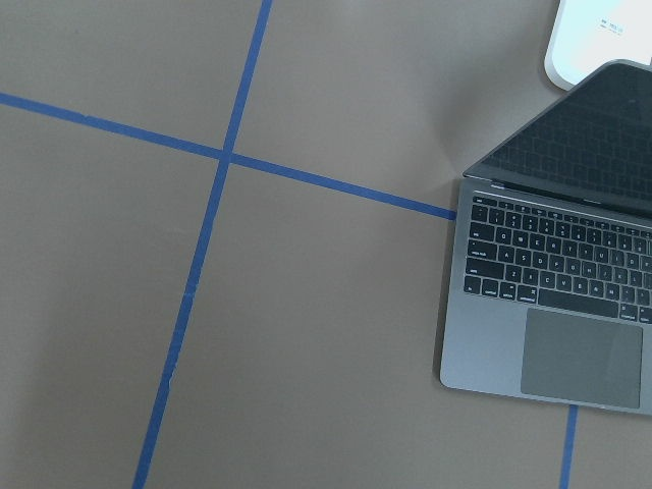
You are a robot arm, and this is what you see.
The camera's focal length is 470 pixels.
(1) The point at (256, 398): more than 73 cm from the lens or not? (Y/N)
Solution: N
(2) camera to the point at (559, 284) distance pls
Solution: 49.6 cm
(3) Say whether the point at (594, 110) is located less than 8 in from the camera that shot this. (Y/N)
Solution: N
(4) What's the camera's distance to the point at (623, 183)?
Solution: 45.9 cm
